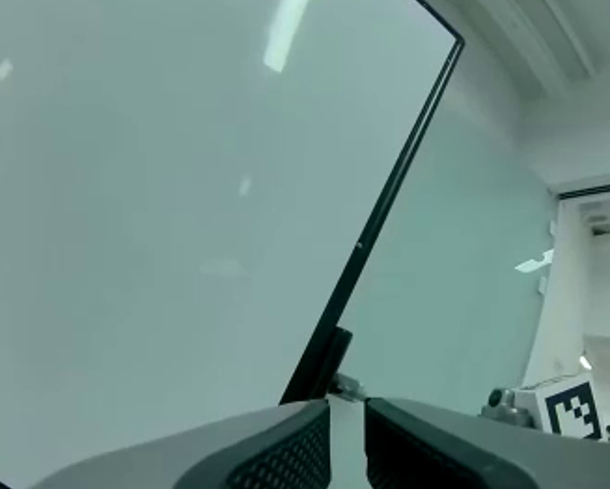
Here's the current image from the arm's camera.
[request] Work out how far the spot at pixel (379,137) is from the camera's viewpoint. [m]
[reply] 0.333 metres.
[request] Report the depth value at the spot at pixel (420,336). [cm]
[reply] 94.7 centimetres.
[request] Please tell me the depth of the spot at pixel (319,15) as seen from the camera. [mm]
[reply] 326 millimetres.
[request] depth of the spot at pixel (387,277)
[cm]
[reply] 95.9 centimetres.
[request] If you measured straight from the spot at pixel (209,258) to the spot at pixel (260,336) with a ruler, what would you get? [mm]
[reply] 87 millimetres.
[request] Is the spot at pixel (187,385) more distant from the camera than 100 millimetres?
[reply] Yes.
